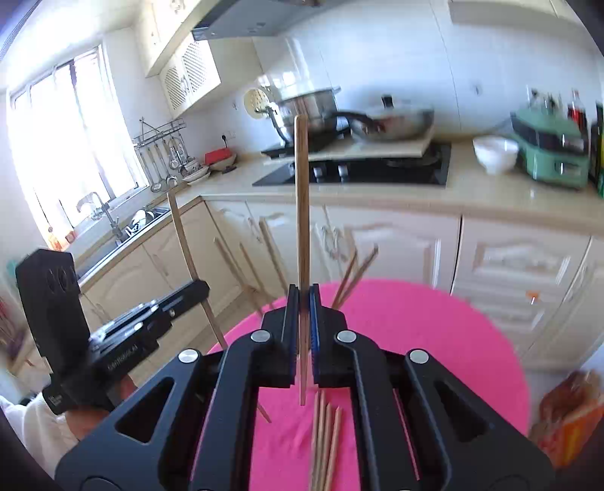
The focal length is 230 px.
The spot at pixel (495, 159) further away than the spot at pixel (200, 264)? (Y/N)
N
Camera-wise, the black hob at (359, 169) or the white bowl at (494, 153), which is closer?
That would be the white bowl.
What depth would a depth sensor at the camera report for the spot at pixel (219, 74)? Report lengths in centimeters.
The depth is 94cm.
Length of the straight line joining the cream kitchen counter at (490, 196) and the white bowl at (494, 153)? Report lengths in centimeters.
Looks like 15cm.
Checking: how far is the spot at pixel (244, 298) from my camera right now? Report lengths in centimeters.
Around 151cm.
